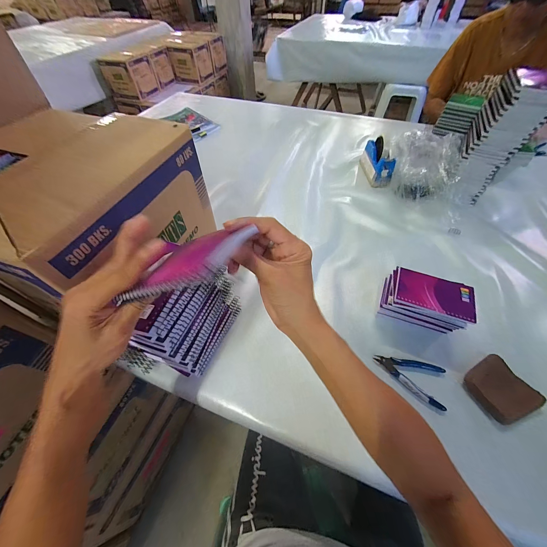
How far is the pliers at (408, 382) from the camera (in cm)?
42.1
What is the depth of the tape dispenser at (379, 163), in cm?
76.5
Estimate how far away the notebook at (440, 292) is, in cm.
43.6
